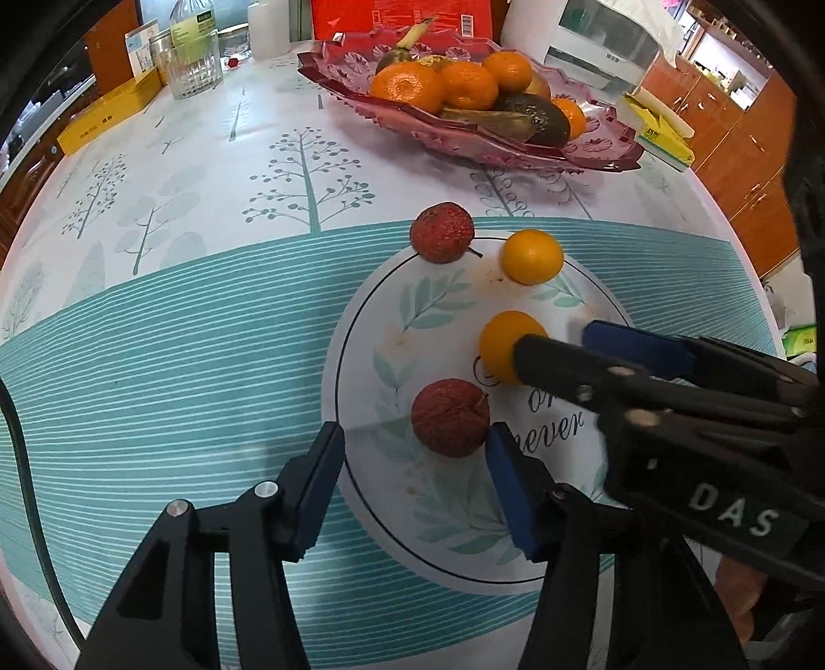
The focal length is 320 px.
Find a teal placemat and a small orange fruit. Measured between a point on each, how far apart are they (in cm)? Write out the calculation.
Teal placemat: pixel (179, 382), depth ≈ 12.8 cm
Small orange fruit: pixel (505, 329), depth ≈ 13.2 cm
Gap in the image plane ≈ 15.9 cm
Depth gap = 13.2 − 12.8 = 0.4 cm
Total distance = √(gap in the image plane² + depth gap²) = √(15.9² + 0.4²) = 15.9 cm
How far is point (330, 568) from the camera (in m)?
0.111
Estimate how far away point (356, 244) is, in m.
0.168
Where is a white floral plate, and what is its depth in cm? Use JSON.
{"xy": [408, 331], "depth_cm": 15.4}
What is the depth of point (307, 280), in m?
0.157
